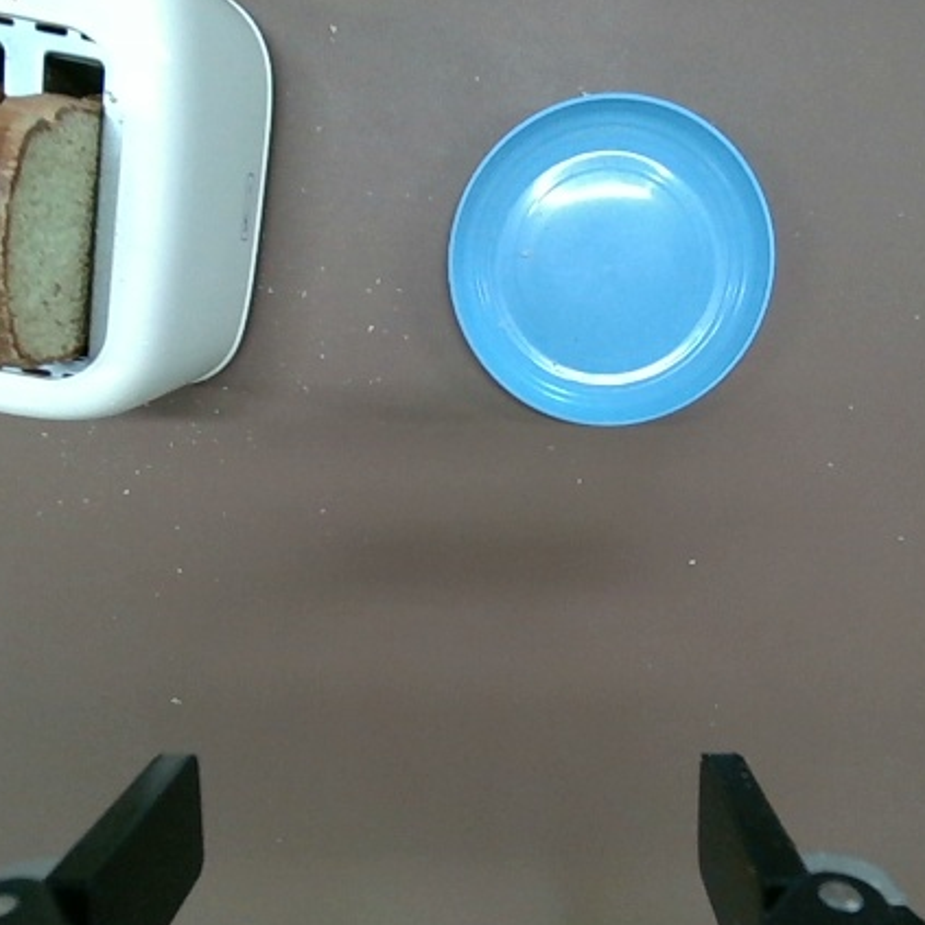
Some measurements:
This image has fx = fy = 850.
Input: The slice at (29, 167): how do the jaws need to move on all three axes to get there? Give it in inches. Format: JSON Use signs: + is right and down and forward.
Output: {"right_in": -6.5, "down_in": -6.0, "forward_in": 6.2}
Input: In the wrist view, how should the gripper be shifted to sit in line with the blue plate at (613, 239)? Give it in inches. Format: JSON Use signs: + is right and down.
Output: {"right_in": 3.0, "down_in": -6.4}
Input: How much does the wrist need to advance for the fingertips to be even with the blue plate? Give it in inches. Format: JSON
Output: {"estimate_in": 14.9}
